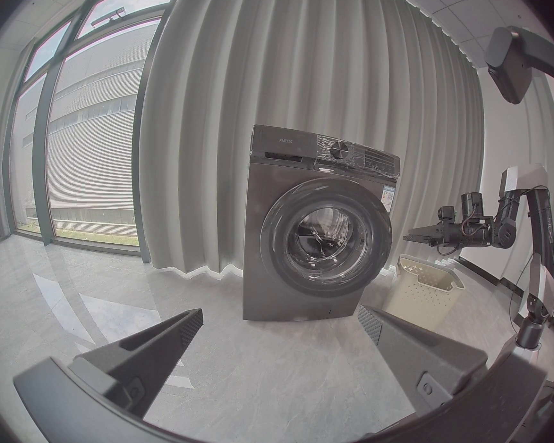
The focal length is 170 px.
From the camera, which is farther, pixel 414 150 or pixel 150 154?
pixel 414 150

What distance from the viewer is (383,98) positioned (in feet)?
2.762

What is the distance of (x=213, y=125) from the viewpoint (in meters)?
0.777

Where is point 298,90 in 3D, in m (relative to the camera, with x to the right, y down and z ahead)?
(0.121, -0.750, 0.804)

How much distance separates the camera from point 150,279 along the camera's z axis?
882 millimetres

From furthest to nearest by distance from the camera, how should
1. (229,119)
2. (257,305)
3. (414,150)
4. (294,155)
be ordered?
1. (414,150)
2. (229,119)
3. (257,305)
4. (294,155)

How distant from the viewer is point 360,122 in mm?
883

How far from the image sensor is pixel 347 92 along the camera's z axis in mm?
851

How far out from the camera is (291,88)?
2.631 ft

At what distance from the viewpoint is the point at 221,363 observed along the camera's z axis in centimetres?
50.4

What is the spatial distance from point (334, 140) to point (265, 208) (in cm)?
33.3

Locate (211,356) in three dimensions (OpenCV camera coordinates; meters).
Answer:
(-0.264, 0.541, 0.521)

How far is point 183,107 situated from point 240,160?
424 mm

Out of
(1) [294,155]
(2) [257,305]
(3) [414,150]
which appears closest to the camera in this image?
(1) [294,155]

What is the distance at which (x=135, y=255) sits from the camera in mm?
1085

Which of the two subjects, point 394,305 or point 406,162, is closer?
point 394,305

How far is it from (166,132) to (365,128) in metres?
1.190

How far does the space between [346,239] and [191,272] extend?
38.45 inches

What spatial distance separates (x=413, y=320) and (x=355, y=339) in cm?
35.0

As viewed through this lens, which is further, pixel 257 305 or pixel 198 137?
pixel 198 137

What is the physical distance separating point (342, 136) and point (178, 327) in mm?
1170

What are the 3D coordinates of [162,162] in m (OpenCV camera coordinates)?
(-0.648, -0.337, 0.799)

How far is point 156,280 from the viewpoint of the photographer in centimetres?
88.4
